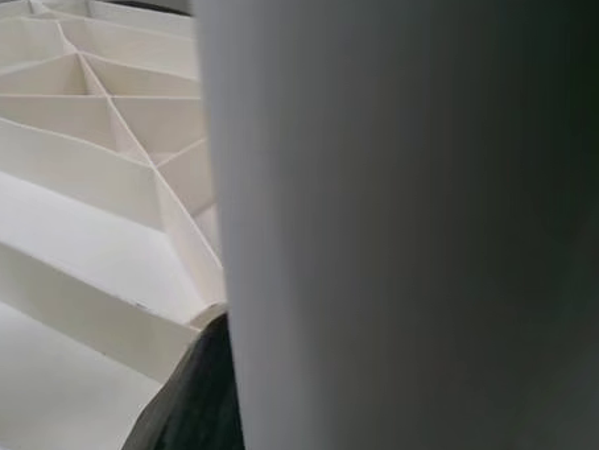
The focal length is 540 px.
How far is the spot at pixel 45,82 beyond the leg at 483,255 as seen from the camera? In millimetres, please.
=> Something like 314 millimeters.
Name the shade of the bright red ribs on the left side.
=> The ribs are off-white, not red.
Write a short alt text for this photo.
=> A large, smooth grey object fills the right side of the view, in front of an off-white ribbed panel.
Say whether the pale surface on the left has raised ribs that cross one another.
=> Yes, it does.
